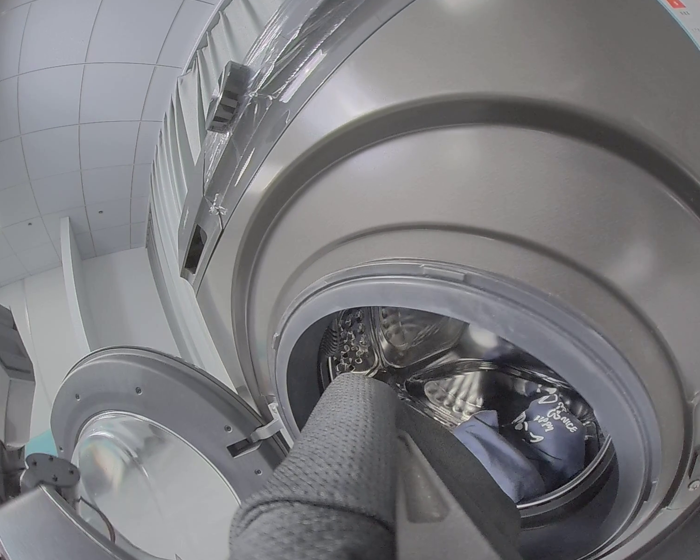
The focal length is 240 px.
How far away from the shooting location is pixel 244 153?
0.17 meters

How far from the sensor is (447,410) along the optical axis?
453 millimetres

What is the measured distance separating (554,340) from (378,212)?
101 mm

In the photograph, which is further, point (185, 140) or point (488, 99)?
point (185, 140)

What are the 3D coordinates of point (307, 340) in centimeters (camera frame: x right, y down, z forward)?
(-3.9, 5.3, 21.1)

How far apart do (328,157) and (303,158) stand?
1.8 centimetres

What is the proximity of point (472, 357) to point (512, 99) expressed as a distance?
16.66 inches

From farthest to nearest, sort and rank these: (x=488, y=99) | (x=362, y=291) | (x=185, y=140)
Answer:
(x=185, y=140), (x=362, y=291), (x=488, y=99)

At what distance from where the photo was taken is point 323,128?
12.1 cm

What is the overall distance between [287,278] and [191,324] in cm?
210.7

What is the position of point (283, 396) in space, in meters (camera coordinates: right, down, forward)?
(-0.073, 0.123, 0.240)

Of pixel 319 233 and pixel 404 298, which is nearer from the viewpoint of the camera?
pixel 404 298

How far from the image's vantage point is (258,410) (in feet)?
0.99

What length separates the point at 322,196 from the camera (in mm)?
143

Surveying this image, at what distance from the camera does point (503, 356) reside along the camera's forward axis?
1.168ft

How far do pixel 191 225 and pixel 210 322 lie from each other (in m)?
0.15

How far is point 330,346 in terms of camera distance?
0.26 m

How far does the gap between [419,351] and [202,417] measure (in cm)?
40.0

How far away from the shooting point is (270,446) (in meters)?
0.26

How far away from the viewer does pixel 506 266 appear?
0.290 feet

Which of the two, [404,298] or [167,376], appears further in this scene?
[167,376]

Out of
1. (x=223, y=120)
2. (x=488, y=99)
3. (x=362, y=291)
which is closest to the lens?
(x=488, y=99)

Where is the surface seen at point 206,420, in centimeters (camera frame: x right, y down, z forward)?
(-18.2, 17.0, 24.9)
